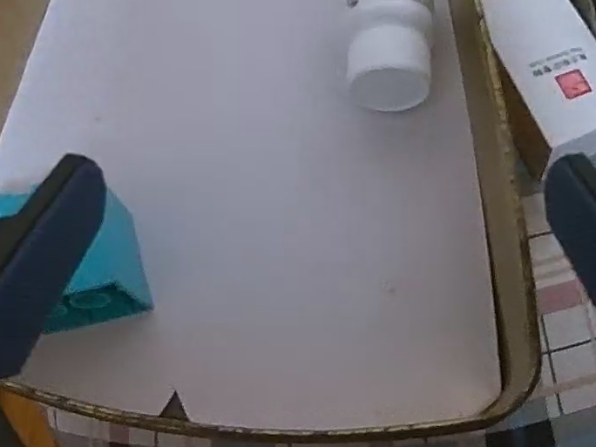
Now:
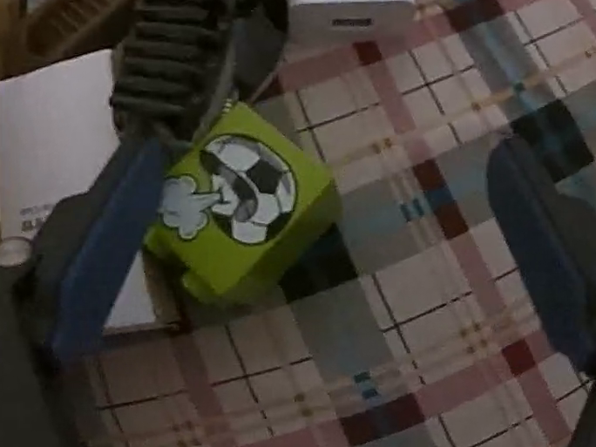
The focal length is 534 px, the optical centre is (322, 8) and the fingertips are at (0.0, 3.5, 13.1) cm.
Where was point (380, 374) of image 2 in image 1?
out of view
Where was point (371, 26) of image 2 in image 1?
out of view
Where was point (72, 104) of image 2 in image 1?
[539, 10]
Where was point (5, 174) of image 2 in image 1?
[500, 43]
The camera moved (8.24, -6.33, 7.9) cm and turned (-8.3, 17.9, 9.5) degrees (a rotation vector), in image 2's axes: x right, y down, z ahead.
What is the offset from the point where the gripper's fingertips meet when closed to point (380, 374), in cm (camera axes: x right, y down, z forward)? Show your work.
Same point in image 1: out of view, so can't triangulate
Estimated depth ≈ 11.6 cm
Right of the camera ≈ 1.5 cm
Down from the camera ≈ 9.6 cm
From the fingertips = (right, down, depth) - fingertips = (1.5, 9.6, 11.6) - (0.0, 3.5, 13.1) = (1.5, 6.1, -1.5) cm
If I closed now, would that point be between the fingertips? no
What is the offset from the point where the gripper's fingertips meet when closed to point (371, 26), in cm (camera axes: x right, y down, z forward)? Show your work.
Same point in image 1: out of view, so can't triangulate
Estimated depth ≈ 16.8 cm
Right of the camera = (x - centre x) * depth / focal length = (371 - 322) * 16.8 / 534 = 1.5 cm
Down from the camera = (y - centre y) * depth / focal length = (26 - 8) * 16.8 / 534 = 0.6 cm
From the fingertips = (right, down, depth) - fingertips = (1.5, 0.6, 16.8) - (0.0, 3.5, 13.1) = (1.5, -2.9, 3.7) cm
If I closed now, would that point be between the fingertips? no
